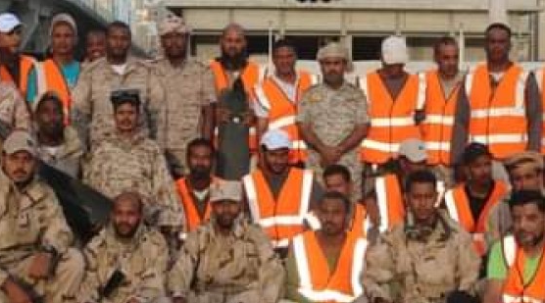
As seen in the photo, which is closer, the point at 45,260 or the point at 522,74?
the point at 45,260

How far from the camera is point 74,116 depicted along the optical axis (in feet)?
27.7

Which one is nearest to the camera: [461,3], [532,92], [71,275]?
[71,275]

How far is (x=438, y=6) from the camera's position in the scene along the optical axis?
4277 centimetres

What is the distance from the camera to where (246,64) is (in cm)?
918

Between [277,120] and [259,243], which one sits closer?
[259,243]

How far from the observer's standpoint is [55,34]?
894 centimetres

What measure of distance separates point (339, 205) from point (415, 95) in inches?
75.6

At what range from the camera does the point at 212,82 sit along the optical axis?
8792 millimetres

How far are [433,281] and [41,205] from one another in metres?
2.51

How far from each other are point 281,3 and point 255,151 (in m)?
34.1

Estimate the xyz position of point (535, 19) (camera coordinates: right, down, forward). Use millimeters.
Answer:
(17633, -8846, 71998)

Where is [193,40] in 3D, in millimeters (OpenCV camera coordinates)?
(-3229, -4540, 44718)

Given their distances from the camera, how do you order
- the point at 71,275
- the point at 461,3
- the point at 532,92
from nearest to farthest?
the point at 71,275
the point at 532,92
the point at 461,3

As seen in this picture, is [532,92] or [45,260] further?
[532,92]

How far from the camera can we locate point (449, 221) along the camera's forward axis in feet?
22.3

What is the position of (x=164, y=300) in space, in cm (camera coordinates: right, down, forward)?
(-66, 91, 682)

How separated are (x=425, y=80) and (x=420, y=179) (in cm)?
194

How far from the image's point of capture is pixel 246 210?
7492mm

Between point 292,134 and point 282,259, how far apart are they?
1.51 metres

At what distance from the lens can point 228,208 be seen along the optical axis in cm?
689

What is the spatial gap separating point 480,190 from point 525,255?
1.07 m

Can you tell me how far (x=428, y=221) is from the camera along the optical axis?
673 cm
